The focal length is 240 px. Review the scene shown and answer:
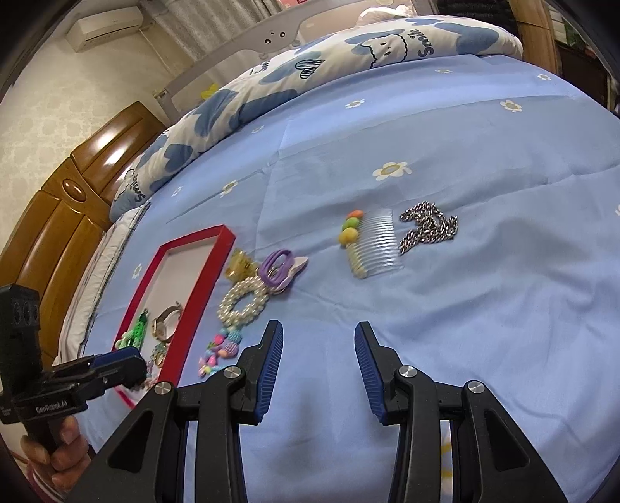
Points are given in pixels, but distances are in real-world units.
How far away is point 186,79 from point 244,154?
4.506 feet

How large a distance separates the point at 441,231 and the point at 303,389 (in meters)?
0.183

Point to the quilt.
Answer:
(388, 47)

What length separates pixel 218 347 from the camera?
0.741 feet

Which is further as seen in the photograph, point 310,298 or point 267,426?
point 310,298

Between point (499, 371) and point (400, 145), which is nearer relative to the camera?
point (499, 371)

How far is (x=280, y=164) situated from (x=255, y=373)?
1.326 ft

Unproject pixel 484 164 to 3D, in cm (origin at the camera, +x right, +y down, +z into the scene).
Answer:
(20.3, -12.1, 21.3)

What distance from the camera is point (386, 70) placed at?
52.4 cm

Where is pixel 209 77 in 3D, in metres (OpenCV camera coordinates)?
(-0.724, -1.282, 1.128)

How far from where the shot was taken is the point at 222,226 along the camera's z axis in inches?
12.73

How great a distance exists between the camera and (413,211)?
0.745 ft

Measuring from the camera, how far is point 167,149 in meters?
0.760

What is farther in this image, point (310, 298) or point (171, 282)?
point (171, 282)

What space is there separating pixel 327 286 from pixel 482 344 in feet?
0.471

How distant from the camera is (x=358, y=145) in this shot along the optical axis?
0.340m

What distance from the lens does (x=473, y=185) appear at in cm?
20.7

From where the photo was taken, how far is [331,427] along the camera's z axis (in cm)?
14.1
